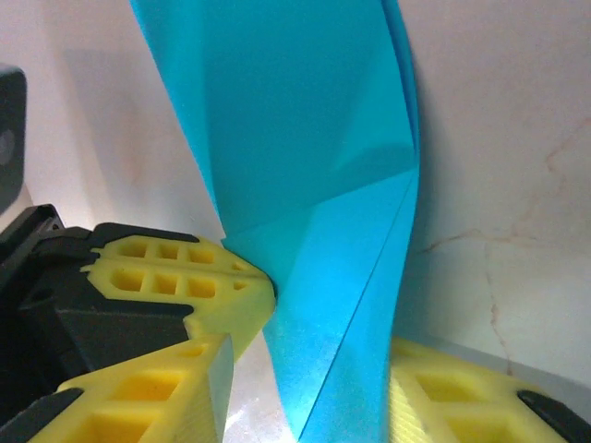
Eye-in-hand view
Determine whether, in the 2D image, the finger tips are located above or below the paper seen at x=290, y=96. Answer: below
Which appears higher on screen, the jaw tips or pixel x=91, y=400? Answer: the jaw tips
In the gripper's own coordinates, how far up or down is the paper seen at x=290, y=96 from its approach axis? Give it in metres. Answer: 0.057 m up
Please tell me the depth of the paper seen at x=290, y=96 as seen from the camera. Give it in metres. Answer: 0.105 m
